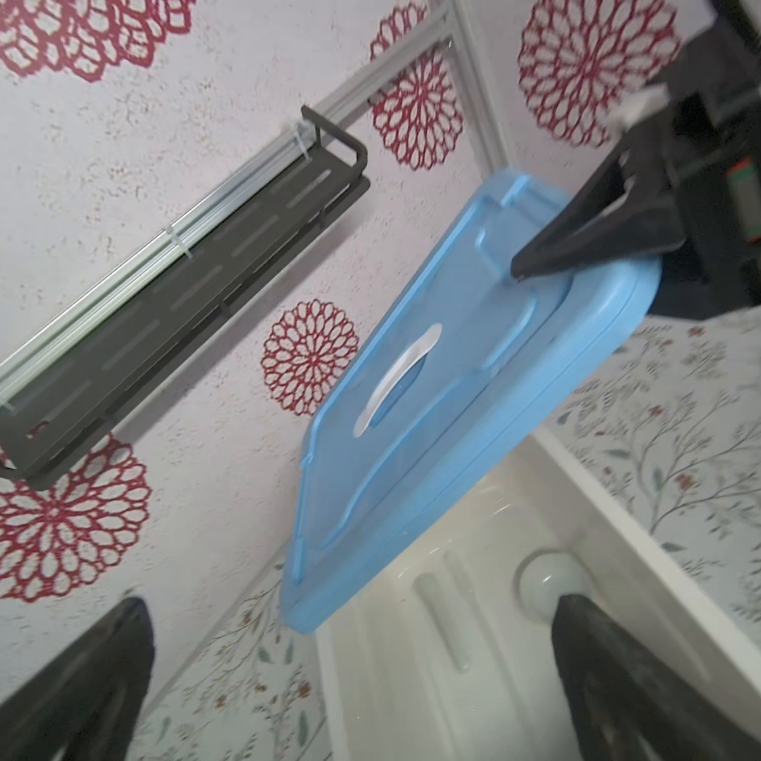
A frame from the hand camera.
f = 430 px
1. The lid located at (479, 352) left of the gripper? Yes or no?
no
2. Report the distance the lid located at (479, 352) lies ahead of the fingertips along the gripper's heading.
0.166 metres
